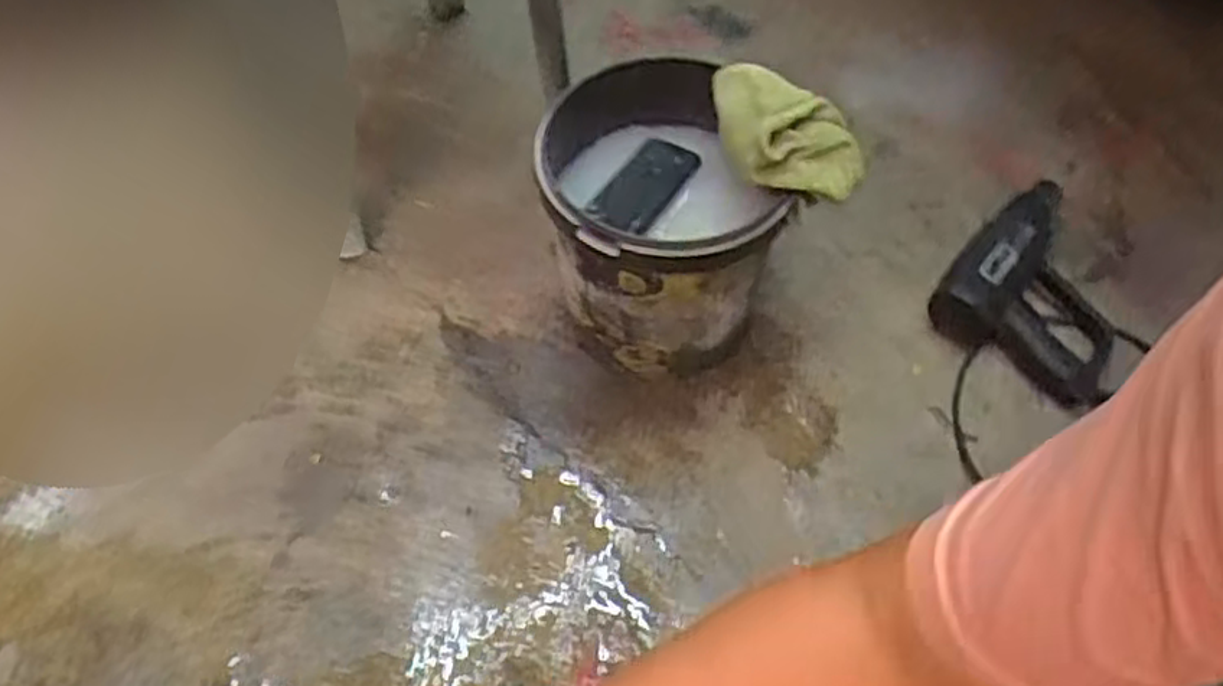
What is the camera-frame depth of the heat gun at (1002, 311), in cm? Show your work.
Opposite edges: (931, 293), (1106, 398)
True span across the line of sight ≈ 21.5 cm
Span in the image = sqrt((1106 - 931)^2 + (398 - 293)^2) = 204 px
Focal length ≈ 960 px
Distance = focal length * true span / span in the image = 960 * 21.5 / 204 = 101.2 cm
